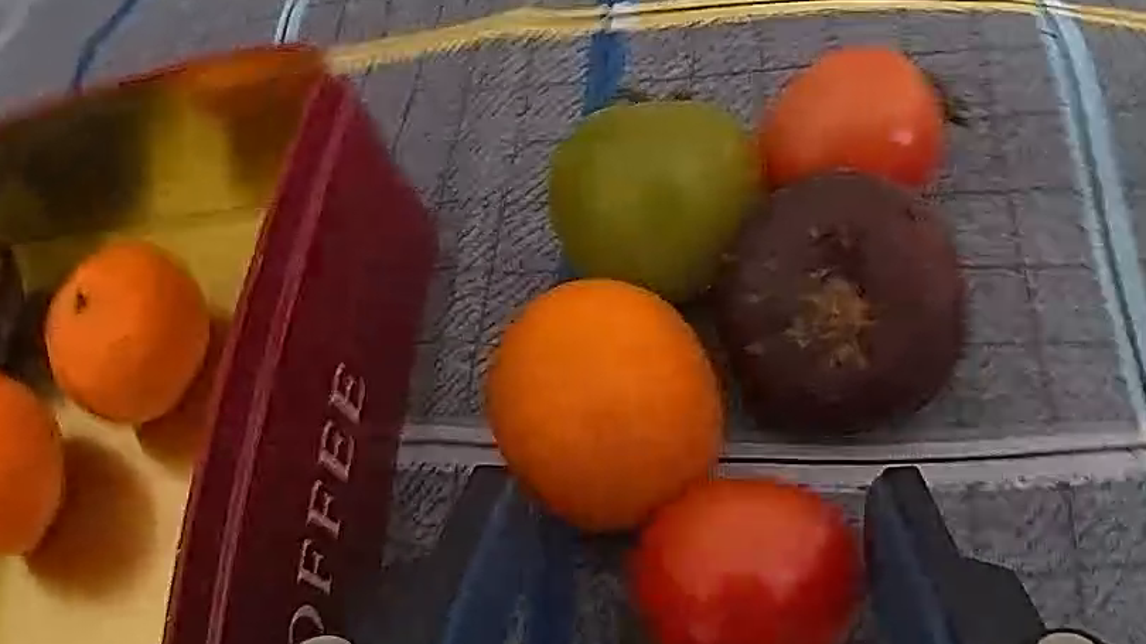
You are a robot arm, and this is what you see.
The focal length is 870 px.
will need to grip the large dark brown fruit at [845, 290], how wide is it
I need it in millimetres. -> 38 millimeters.
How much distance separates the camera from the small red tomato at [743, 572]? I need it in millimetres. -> 107 millimeters.
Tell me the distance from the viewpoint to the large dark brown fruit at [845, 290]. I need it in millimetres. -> 130 millimeters.
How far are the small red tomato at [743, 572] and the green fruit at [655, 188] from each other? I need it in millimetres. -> 65 millimeters.
